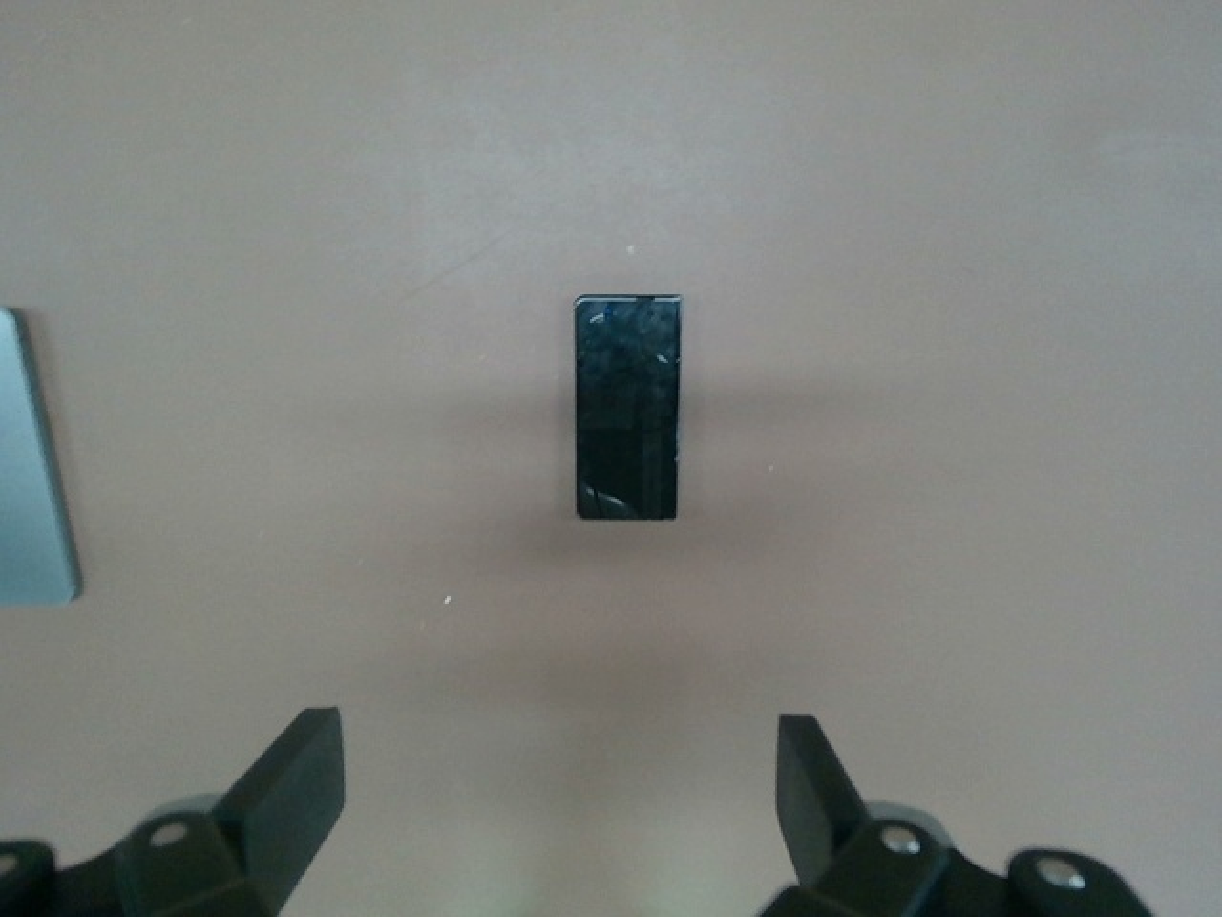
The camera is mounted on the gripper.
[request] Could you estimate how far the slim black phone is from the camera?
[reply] around 49.8 cm
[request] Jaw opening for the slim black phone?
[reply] around 6.8 cm
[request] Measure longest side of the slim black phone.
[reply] around 15.5 cm
